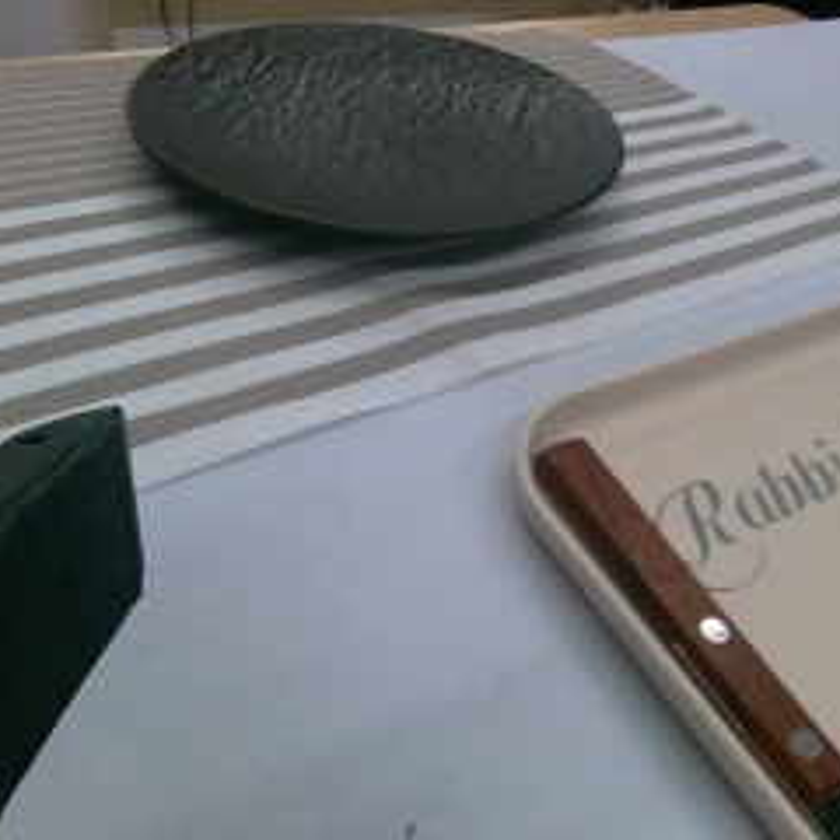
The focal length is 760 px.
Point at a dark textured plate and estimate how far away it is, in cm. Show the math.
Pixel: (365, 131)
Endpoints: (127, 113), (622, 146)
Apparent size = √((622 − 127)² + (146 − 113)²) = 496 px
Actual size ≈ 20.2 cm
Distance = focal length × actual size / apparent size = 760 × 20.2 / 496 = 31.0 cm
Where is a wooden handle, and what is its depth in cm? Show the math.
Pixel: (638, 558)
Endpoints: (550, 449), (832, 797)
Apparent size = √((832 − 550)² + (797 − 449)²) = 448 px
Actual size ≈ 9.5 cm
Distance = focal length × actual size / apparent size = 760 × 9.5 / 448 = 16.1 cm
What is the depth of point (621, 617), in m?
0.17
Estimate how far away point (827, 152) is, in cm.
41.0
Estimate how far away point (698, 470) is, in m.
0.22
